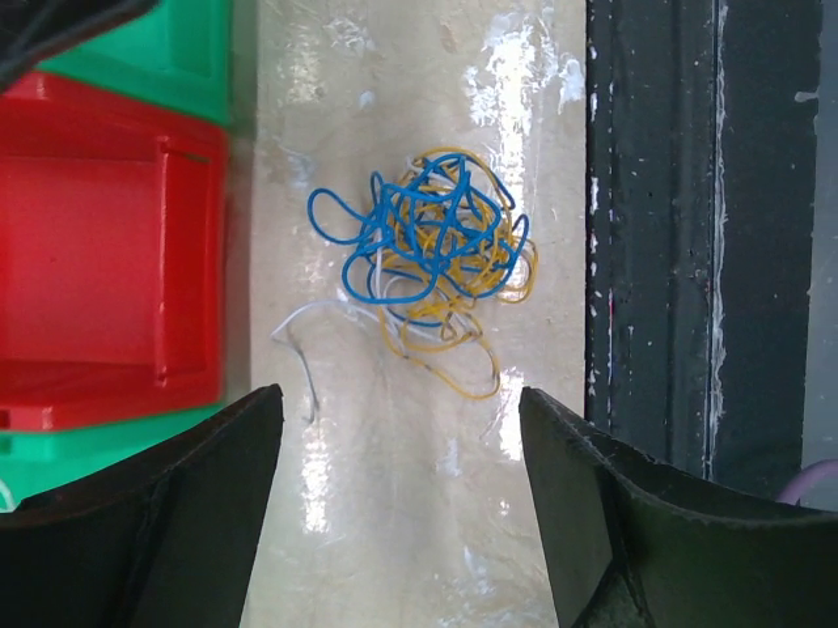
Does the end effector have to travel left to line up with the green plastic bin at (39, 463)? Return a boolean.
true

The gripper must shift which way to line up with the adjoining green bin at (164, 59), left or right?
left

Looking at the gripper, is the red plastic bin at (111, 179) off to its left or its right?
left

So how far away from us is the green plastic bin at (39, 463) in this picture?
approximately 185 mm

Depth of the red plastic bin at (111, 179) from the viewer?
approximately 241 mm

